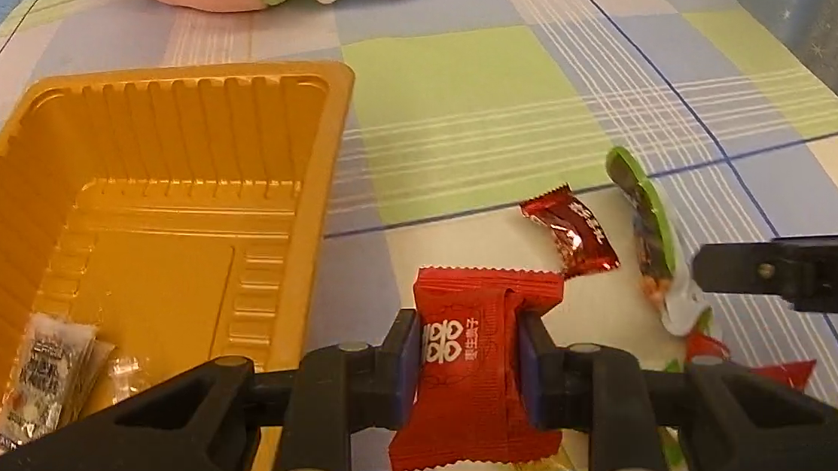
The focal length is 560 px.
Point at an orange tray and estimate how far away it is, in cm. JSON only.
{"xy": [156, 208], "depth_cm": 29.2}
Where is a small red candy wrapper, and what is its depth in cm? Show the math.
Pixel: (583, 248)
Opposite edges: (545, 193), (596, 272)
Size in the image = sqrt((596 - 545)^2 + (272 - 193)^2) = 94 px
True size: about 5.1 cm
Depth = focal length * true size / size in the image = 560 * 5.1 / 94 = 30.4 cm
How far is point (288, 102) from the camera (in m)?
0.281
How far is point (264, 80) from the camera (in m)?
0.273
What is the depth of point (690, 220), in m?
0.306
